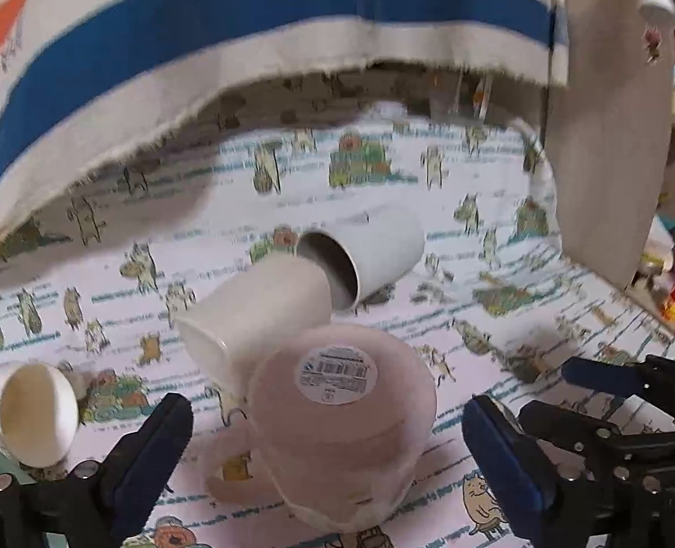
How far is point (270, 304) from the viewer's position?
0.232m

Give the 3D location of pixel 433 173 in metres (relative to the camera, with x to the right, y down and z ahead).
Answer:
(0.116, -0.123, 0.397)

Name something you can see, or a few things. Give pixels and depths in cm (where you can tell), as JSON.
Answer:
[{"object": "white mug", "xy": [259, 313], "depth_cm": 22.5}, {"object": "striped cloth", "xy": [158, 37], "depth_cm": 17.0}, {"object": "small pink-and-cream cup", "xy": [28, 408]}, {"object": "light blue cup", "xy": [372, 257], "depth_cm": 29.1}, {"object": "pale pink mug", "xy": [343, 425], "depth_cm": 11.8}, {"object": "round barcode sticker", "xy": [338, 375], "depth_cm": 13.9}]

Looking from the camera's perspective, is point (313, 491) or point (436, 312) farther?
point (436, 312)

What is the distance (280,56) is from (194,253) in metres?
0.211

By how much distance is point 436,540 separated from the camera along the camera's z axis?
0.142m

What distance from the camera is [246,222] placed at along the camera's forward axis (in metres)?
0.346

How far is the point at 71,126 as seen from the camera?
0.166 meters

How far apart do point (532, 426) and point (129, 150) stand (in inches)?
11.59

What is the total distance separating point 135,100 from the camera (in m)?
0.181

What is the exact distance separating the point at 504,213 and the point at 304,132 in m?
0.300

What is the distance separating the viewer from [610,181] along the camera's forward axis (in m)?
0.337

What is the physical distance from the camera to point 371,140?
35.7 cm

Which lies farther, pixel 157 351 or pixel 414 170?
pixel 414 170

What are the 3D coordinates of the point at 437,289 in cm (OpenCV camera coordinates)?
(11.0, 1.6, 36.8)

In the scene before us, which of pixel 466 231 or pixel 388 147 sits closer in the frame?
pixel 388 147

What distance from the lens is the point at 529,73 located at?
1.034ft

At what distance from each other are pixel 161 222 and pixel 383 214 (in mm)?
221
